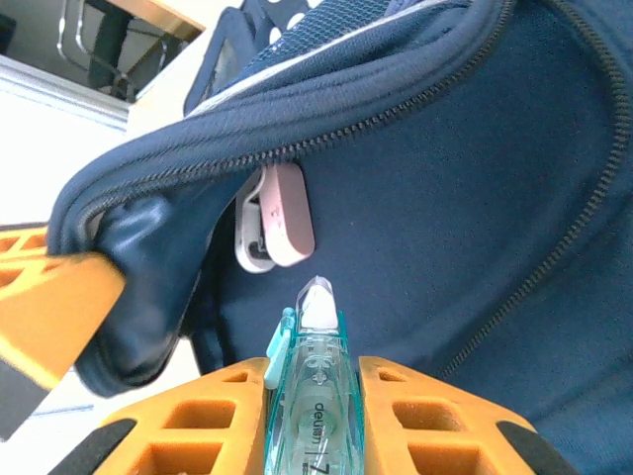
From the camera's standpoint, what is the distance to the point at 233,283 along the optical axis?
9.64 inches

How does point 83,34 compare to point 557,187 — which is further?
point 83,34

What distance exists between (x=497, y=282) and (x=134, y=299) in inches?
5.34

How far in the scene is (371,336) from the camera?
6.95 inches

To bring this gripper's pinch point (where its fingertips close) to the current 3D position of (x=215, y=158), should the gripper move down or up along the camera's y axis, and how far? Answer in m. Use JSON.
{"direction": "up", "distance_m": 0.051}

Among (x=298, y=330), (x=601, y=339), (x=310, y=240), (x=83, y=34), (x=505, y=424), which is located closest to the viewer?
(x=505, y=424)

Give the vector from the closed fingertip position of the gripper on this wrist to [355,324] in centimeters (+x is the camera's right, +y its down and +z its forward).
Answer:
(1.9, 0.8, 8.8)

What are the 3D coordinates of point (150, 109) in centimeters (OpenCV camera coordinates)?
(-27.4, -21.1, 64.9)

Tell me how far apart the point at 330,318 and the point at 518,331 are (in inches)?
3.40

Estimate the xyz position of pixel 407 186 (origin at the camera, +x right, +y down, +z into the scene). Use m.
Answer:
(0.043, -0.022, 0.177)

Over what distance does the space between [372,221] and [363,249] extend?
0.047 ft

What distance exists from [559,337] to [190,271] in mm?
141

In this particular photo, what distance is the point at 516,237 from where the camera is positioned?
142 millimetres

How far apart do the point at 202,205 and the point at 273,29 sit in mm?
170

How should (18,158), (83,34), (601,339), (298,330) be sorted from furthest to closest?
(83,34), (18,158), (601,339), (298,330)

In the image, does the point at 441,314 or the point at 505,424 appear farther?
the point at 441,314

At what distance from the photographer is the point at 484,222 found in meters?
0.15

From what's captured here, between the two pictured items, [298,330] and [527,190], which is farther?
[527,190]

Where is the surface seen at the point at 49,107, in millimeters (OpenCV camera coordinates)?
(-458, -221, 669)

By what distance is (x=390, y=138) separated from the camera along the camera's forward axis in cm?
18.5

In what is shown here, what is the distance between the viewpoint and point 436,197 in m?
0.17

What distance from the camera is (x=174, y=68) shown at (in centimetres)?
60.2

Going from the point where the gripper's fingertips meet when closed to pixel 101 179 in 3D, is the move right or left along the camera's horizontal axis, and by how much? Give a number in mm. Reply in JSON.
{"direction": "left", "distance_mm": 55}

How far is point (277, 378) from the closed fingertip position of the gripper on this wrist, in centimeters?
1.8

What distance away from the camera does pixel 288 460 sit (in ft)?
0.24

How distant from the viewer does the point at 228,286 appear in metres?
0.25

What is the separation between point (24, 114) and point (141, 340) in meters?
0.68
